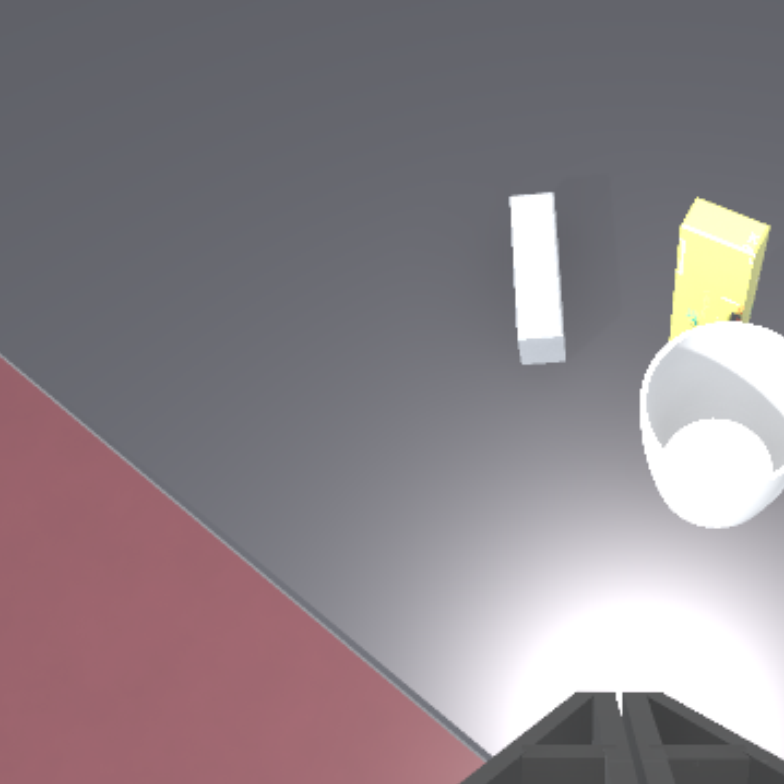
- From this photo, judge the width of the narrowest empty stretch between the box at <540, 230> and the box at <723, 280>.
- about 4 cm
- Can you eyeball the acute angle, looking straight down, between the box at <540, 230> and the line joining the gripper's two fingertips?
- about 87 degrees
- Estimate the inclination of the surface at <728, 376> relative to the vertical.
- about 7 degrees
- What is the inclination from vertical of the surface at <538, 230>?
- about 90 degrees
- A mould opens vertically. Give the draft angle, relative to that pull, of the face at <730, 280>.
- about 0 degrees
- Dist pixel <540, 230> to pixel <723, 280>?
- about 8 cm
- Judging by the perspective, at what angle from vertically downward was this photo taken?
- about 27 degrees
